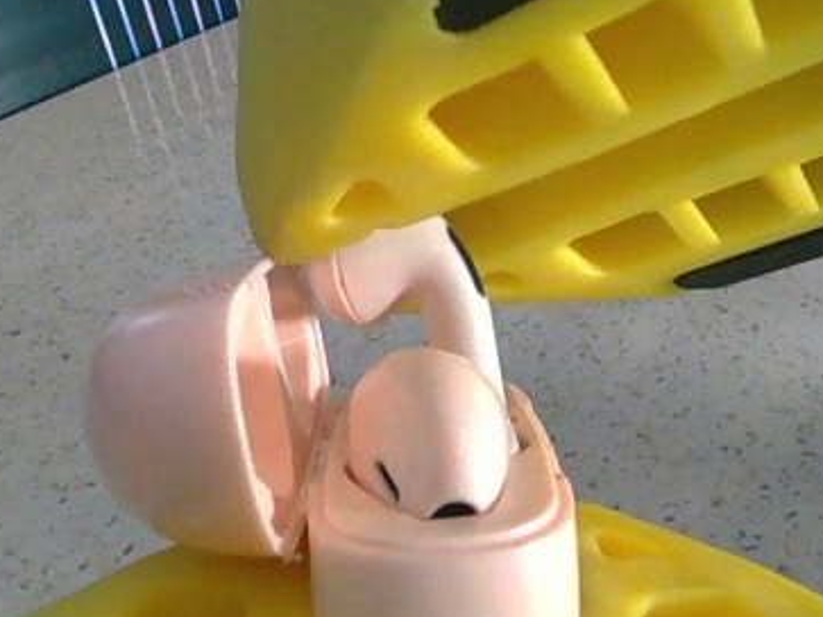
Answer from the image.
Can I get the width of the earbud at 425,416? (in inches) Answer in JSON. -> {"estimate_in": 0.5}
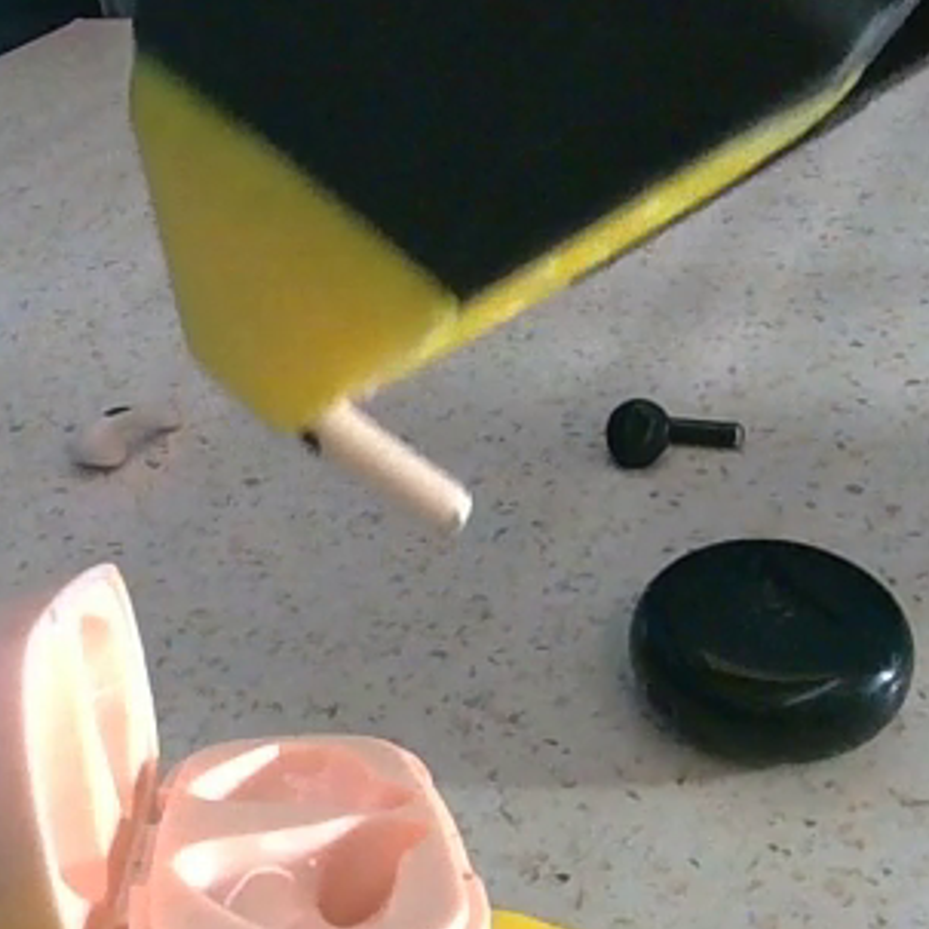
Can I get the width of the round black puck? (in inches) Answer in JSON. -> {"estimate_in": 1.9}
